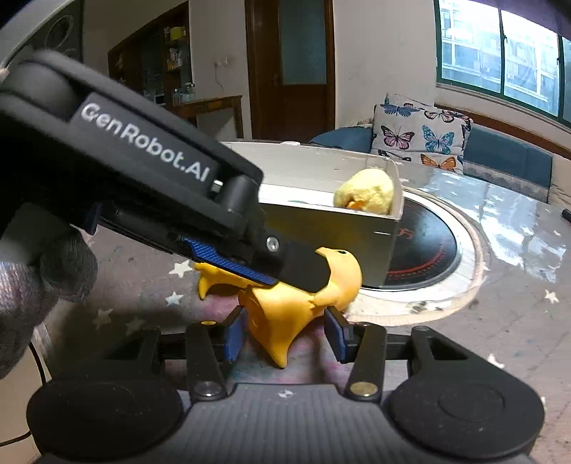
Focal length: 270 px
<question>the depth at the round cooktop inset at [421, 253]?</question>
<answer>265 mm</answer>
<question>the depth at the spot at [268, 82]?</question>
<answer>2188 mm</answer>
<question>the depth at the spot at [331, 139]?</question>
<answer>1337 mm</answer>
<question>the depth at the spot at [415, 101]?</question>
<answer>1416 mm</answer>
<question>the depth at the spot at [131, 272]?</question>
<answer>253 mm</answer>
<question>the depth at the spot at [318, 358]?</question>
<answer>169 mm</answer>
